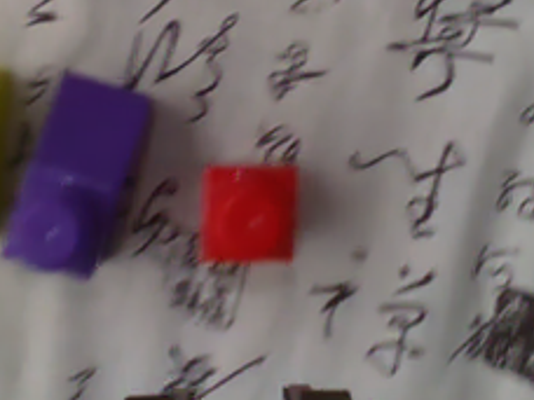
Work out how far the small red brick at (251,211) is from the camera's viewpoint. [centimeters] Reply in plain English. In camera coordinates, the small red brick at (251,211) has a depth of 32.8 centimeters.
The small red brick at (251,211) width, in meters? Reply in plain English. The small red brick at (251,211) has a width of 0.030 meters.
